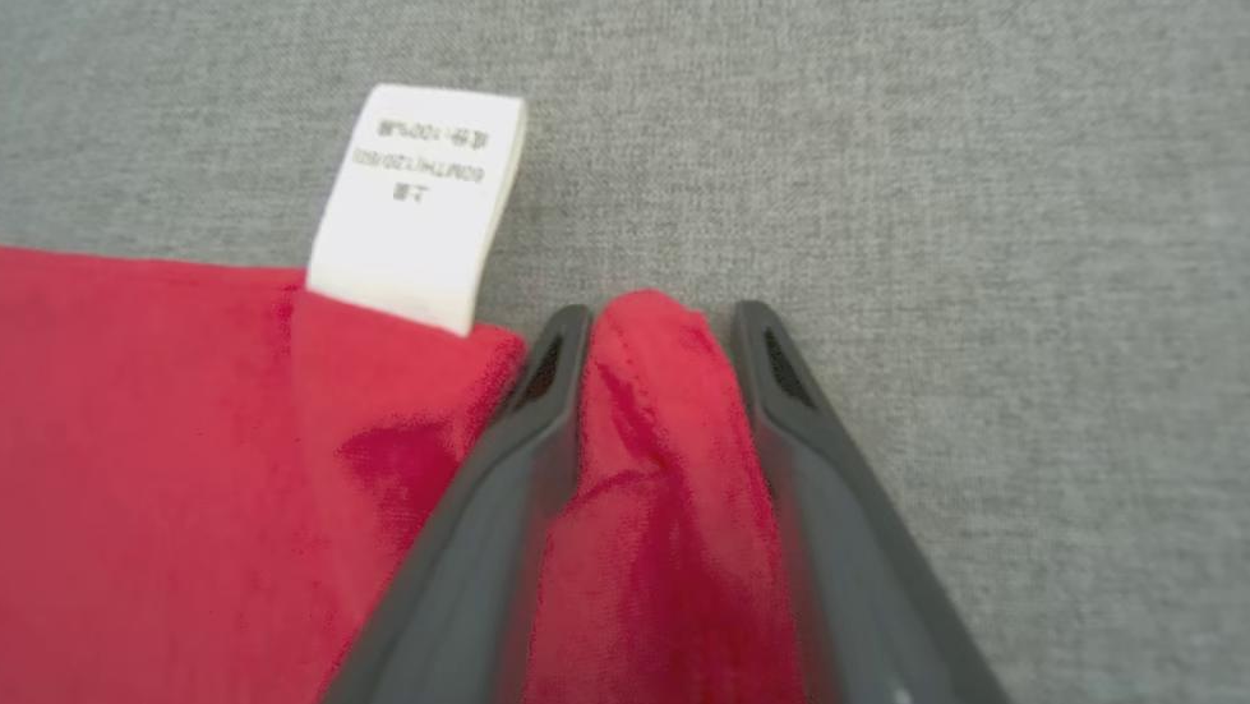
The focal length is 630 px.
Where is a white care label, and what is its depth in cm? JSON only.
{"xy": [414, 205], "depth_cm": 8.8}
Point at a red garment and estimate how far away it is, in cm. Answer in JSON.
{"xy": [77, 452], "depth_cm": 10.7}
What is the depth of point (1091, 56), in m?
0.104
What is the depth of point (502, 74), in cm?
11.9
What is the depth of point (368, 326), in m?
0.091
